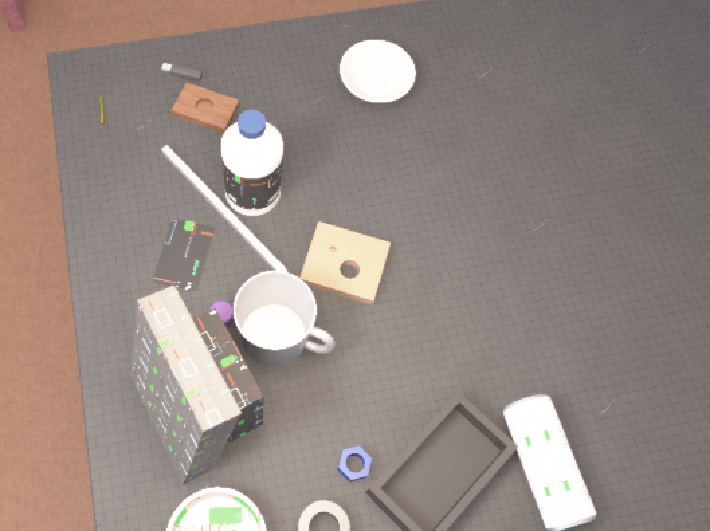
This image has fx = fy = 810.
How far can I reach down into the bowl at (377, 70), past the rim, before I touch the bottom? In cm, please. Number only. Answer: 2.4
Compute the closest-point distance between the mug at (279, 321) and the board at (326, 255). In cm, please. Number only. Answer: 3.3
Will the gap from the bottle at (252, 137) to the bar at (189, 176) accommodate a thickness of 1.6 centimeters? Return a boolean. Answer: false
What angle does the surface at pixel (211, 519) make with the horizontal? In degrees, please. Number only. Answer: 0
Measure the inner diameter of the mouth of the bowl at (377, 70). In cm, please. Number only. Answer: 9.2
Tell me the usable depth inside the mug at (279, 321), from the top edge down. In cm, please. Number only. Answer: 8.9
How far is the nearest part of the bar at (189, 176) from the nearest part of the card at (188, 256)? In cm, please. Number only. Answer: 1.8
